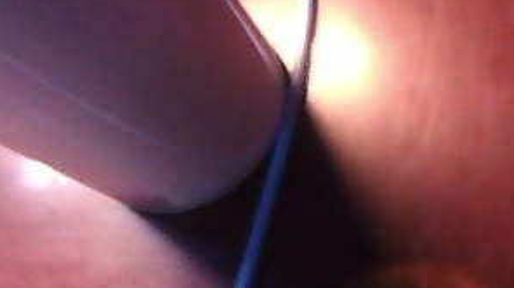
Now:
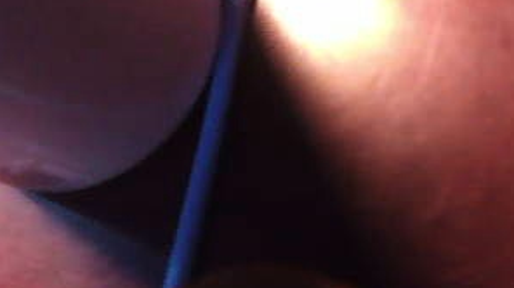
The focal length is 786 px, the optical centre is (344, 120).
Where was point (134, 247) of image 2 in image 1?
[215, 254]
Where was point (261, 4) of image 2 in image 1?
[310, 96]
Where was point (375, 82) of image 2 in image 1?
[390, 149]
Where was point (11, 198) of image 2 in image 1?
[125, 214]
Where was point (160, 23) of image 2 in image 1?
[251, 103]
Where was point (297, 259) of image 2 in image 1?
[331, 268]
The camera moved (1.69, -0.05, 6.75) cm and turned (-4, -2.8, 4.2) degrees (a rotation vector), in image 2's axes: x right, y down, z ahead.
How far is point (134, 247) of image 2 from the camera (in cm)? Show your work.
In image 1: (215, 254)
Lens distortion: small
Corrected for the turn = (215, 254) rotated by (4, 2.8, -4.2) degrees = (263, 205)
Parallax in x = 263 - 134 = 129 px
Pixels from centre = 263 - 344 = -81 px
Depth = (focal length * move right - pixels from centre * move ahead) / parallax = (786 * 1.69 - (-81) * 6.75) / 129 = (1328.34 - (-546.75)) / 129 = 1875.09 / 129 = 14.5 cm
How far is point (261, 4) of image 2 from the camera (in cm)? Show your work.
In image 1: (310, 96)
Lens distortion: small
Corrected for the turn = (310, 96) rotated by (4, 2.8, -4.2) degrees = (345, 42)
Parallax in x = 345 - 261 = 84 px
Pixels from centre = 345 - 344 = 1 px
Depth = (focal length * move right - pixels from centre * move ahead) / parallax = (786 * 1.69 - 1 * 6.75) / 84 = (1328.34 - 6.75) / 84 = 1321.59 / 84 = 15.7 cm
